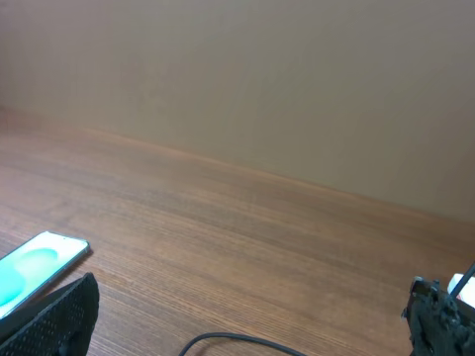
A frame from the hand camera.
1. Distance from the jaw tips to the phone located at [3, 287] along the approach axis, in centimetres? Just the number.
16.2
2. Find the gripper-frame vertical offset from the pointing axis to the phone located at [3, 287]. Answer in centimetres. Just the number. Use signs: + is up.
-15.3
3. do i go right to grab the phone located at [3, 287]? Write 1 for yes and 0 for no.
0
